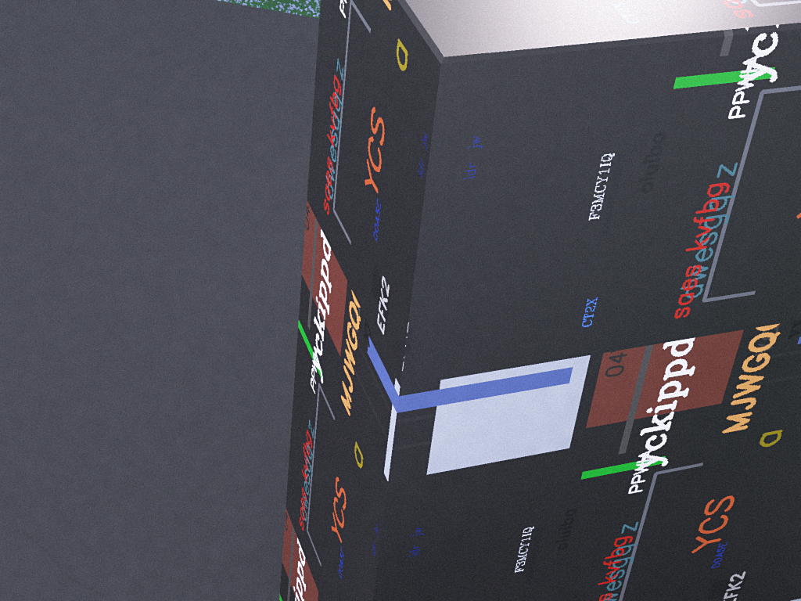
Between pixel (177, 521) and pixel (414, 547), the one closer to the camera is pixel (414, 547).
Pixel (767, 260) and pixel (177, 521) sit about 23 centimetres from each other.
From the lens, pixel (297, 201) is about 61 centimetres away.
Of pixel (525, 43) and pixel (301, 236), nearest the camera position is pixel (525, 43).
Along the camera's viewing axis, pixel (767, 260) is 31 centimetres out.
